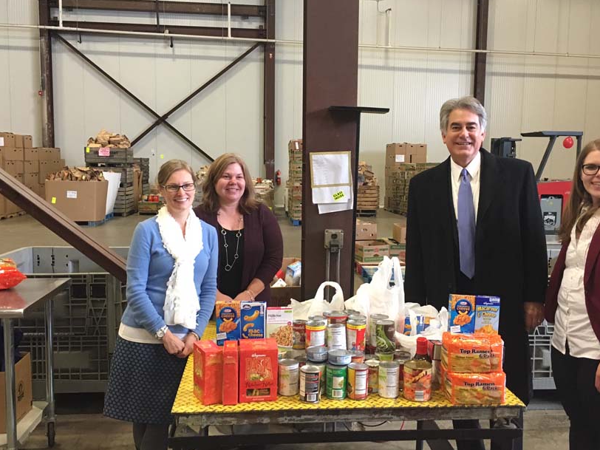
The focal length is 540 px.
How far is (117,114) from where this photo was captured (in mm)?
11155

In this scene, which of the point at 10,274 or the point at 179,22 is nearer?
the point at 10,274

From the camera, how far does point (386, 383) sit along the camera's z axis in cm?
165

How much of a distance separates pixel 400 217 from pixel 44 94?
24.7 ft

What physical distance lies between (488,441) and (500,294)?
1292 mm

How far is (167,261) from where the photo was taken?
6.77 feet

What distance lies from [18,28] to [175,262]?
35.9 feet

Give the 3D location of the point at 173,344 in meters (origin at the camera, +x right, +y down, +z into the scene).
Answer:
(-0.47, 0.45, 2.04)

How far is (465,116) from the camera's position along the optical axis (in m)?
2.03

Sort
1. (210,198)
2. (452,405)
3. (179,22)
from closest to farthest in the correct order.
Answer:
(452,405) → (210,198) → (179,22)

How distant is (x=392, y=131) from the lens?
11.8 m

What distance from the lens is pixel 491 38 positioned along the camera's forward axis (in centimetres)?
1164

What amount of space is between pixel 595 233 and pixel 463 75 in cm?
1073

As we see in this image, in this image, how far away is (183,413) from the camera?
5.17 ft

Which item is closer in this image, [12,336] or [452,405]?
[452,405]

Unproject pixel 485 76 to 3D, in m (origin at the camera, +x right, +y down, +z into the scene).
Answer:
(4.07, -3.26, 11.67)

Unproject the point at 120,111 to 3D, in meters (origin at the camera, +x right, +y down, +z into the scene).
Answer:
(-3.67, -2.31, 11.15)

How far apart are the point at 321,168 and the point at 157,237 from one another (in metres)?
1.06

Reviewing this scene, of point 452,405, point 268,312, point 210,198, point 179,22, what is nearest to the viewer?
point 452,405

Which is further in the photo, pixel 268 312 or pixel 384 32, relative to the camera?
pixel 384 32

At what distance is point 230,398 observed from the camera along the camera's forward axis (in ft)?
5.30

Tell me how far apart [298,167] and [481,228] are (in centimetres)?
798

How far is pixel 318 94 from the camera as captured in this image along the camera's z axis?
9.16 feet
